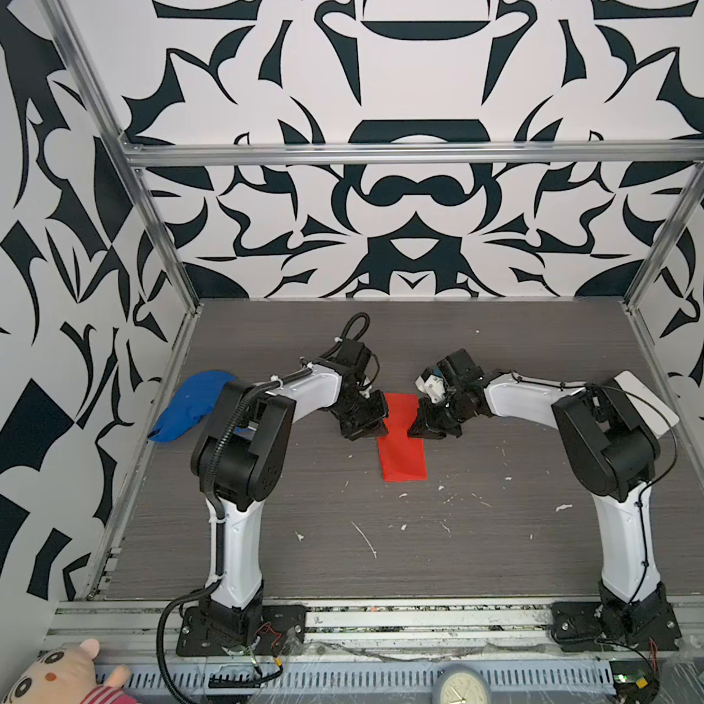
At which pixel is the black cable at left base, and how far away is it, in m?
(156, 635), 0.698 m
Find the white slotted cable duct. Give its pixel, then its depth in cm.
(328, 676), 71.5 cm
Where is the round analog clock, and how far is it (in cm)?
(462, 693), 66.3 cm
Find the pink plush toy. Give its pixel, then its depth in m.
(66, 684), 0.643 m
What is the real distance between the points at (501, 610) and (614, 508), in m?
0.331
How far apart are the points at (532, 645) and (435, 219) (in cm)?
87.1
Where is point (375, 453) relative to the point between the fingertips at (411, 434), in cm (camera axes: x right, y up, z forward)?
-7.6, -3.4, -3.3
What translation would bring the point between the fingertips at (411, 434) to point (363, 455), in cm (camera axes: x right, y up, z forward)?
-9.8, -3.7, -3.7
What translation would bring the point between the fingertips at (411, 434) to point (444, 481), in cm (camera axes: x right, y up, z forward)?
6.3, -8.1, -6.8
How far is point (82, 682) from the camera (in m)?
0.657
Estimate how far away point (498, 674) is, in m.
0.722
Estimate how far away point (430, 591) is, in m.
0.800
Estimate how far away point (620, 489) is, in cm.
56.4
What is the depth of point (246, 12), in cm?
77.5
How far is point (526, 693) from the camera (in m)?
0.701
